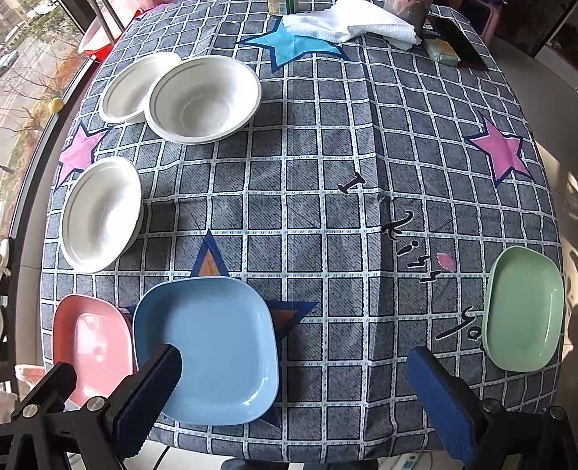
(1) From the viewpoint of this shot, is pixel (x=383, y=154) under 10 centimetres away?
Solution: No
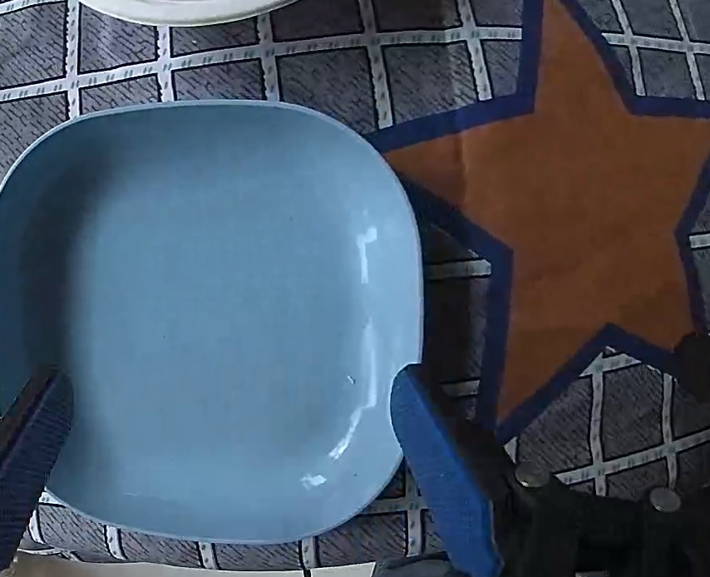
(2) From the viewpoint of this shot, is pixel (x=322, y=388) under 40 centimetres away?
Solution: Yes
